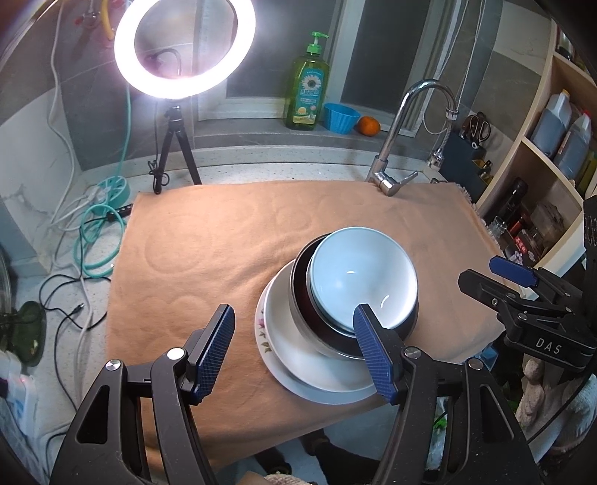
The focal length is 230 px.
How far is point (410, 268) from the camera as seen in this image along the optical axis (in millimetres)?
213

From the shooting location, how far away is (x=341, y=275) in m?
0.23

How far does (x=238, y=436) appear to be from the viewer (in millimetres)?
190

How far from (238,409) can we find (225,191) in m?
0.38

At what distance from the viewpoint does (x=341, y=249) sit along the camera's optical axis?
9.00 inches

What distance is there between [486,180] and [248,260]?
0.76 metres

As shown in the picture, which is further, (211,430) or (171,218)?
(171,218)

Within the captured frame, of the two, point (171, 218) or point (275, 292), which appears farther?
point (171, 218)

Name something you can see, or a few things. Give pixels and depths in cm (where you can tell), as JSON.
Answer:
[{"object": "orange towel", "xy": [209, 261], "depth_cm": 32.6}, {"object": "flowered white plate", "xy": [284, 369]}, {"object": "pale blue bowl", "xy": [364, 276], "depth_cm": 23.3}, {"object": "dark bowl", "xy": [302, 295], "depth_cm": 19.7}]

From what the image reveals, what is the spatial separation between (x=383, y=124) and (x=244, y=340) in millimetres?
799

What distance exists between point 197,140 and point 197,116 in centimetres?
10.3

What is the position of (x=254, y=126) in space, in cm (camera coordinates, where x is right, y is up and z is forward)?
(-10.6, 32.2, 54.7)

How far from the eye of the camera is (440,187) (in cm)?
58.9

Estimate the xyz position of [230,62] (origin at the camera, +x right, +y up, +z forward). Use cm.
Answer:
(-11.9, 34.7, 31.3)

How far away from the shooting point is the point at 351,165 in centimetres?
65.4

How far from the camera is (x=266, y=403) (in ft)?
0.73

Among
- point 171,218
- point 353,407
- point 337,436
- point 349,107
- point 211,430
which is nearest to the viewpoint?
point 211,430

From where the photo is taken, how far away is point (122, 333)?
0.23 m
